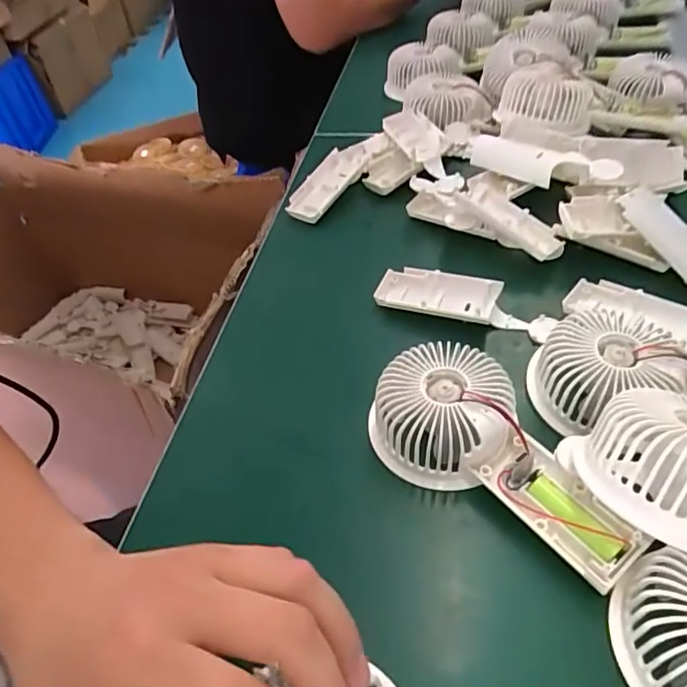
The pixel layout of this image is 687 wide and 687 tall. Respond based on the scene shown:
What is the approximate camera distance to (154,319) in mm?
1103

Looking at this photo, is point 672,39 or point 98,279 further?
point 98,279

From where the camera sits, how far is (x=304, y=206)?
0.506 meters

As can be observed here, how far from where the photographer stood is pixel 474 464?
0.303m

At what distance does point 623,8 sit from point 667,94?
24.9 centimetres

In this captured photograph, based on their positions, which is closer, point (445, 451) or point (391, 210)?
point (445, 451)

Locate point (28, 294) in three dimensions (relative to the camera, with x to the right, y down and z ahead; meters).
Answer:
(-0.675, -0.105, 1.183)

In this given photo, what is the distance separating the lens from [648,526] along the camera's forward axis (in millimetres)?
240

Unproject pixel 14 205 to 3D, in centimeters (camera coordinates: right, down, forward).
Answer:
(-62.5, -26.2, 104.8)

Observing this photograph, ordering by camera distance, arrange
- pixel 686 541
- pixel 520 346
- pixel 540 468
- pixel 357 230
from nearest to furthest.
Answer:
pixel 686 541 → pixel 540 468 → pixel 520 346 → pixel 357 230

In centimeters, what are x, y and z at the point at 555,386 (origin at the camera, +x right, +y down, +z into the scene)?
(12.8, 2.6, 33.4)

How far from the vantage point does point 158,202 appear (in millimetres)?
828

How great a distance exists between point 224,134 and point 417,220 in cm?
65.5

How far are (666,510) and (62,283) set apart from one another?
1182 mm

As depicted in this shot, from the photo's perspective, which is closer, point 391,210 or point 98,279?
point 391,210

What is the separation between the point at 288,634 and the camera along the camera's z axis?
0.644 ft

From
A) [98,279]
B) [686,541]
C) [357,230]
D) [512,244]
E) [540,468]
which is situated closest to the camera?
[686,541]

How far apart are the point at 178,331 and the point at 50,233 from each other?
29.9cm

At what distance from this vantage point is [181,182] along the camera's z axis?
0.767 m

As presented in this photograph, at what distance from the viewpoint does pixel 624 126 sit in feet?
1.650

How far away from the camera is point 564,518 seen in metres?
0.276

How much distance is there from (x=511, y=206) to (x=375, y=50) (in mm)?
387

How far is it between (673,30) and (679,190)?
31.7cm
